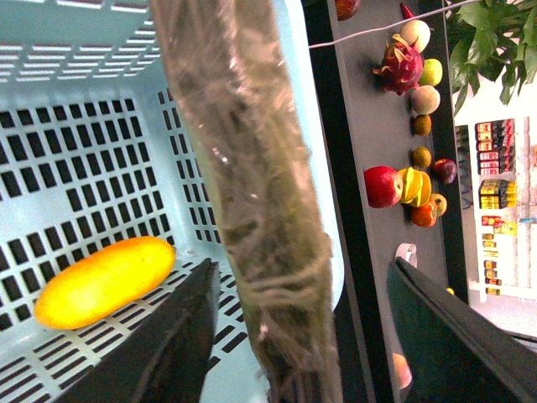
Query: How broad is the mango near <105, 281>? Roughly is fine.
Result: 6 cm.
